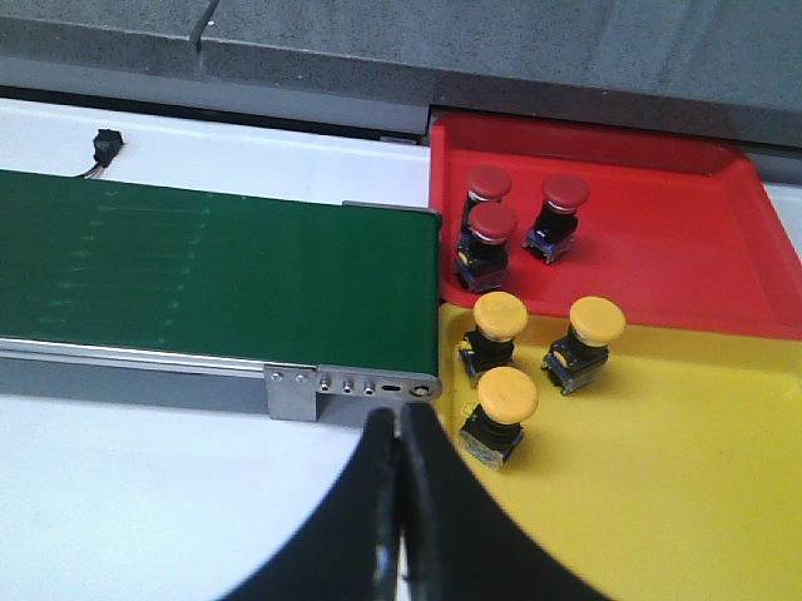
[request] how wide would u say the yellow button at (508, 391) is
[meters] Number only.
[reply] 0.036
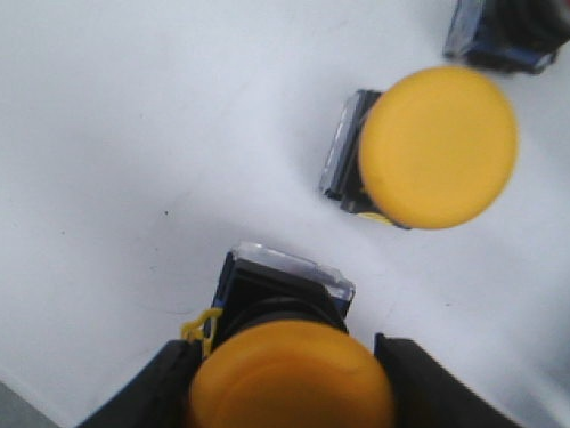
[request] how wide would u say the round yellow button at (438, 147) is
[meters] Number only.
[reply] 0.038
